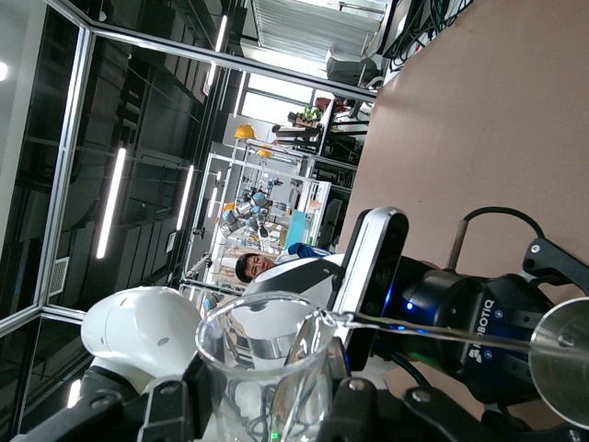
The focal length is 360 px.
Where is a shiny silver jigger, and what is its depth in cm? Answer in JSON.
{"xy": [559, 354], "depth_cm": 13.9}
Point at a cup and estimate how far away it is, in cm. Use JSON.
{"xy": [269, 400], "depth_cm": 12.7}
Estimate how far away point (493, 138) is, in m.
0.49
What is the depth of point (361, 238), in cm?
24.4
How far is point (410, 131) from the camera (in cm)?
85.8
